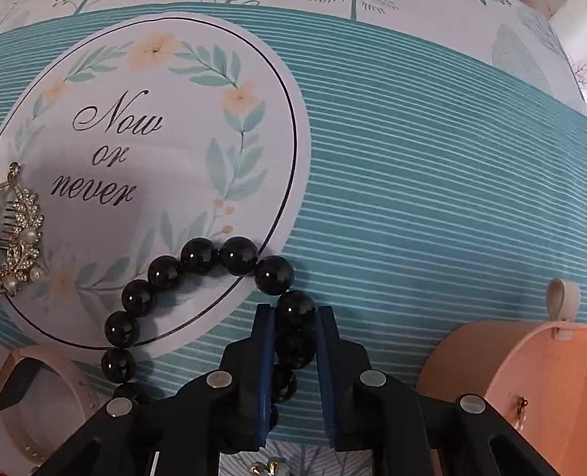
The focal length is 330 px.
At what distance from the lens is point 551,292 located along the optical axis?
0.402ft

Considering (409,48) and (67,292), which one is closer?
(67,292)

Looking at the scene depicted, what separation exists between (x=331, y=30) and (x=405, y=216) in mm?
119

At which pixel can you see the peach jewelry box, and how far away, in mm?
[544,383], 124 mm

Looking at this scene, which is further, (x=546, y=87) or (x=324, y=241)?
(x=546, y=87)

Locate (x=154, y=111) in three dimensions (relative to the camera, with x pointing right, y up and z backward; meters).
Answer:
(-0.070, 0.064, -0.145)

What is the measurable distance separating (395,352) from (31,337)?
174 mm

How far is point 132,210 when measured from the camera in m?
0.134

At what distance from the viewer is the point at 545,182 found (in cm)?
15.1

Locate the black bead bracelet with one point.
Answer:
(198, 255)

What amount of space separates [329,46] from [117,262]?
0.157m

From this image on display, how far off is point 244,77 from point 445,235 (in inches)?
4.97

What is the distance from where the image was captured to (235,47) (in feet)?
0.513

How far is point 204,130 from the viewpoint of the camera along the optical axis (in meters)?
0.144

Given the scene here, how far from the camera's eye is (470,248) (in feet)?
0.457

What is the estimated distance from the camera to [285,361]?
0.114 m

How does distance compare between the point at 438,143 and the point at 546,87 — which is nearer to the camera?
the point at 438,143

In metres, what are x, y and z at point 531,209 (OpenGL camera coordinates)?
(0.134, 0.016, -0.147)

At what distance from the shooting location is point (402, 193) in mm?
143
